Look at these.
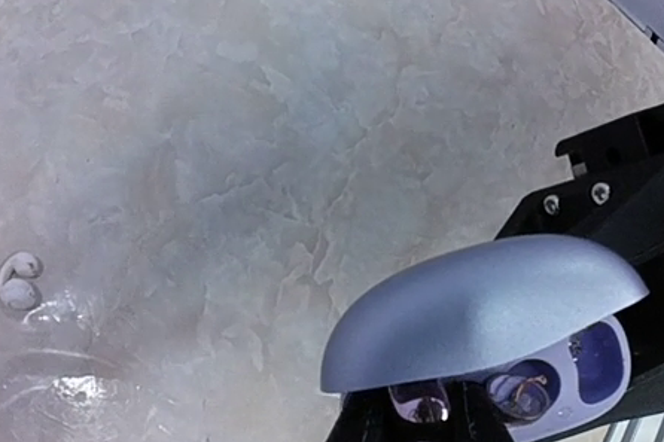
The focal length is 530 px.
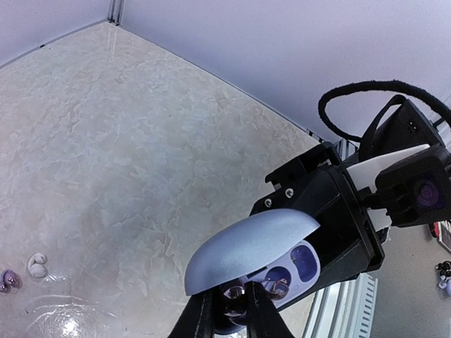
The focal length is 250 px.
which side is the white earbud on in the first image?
left

